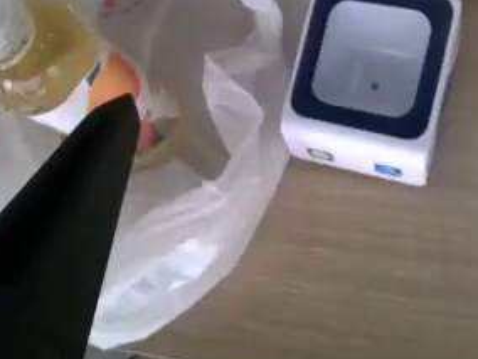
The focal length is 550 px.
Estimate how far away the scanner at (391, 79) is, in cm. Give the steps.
True size ≈ 9.1 cm
Edges: (296, 58), (445, 92)
Size in pixels = √((445 − 296)² + (92 − 58)²) = 153 px
Distance from the camera = focal length × true size ÷ size in pixels = 550 × 9.1 ÷ 153 = 32.7 cm
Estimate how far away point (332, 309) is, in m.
0.349
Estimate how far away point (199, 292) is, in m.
0.324
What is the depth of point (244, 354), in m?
0.352
